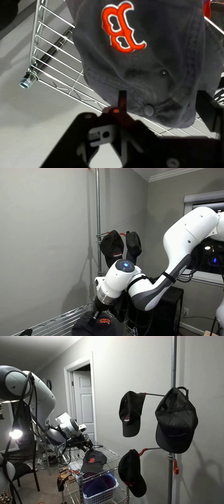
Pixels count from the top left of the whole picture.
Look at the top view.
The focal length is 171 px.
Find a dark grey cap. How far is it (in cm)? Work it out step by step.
Location: (140, 70)
Edges: (82, 64), (223, 64)
Apparent size = 223 - 82 = 141 px
Real size ≈ 16.3 cm
Distance = focal length · real size / apparent size = 171 · 16.3 / 141 = 19.8 cm
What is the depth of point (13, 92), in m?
0.64
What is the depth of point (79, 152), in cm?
8.5
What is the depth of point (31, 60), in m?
0.33
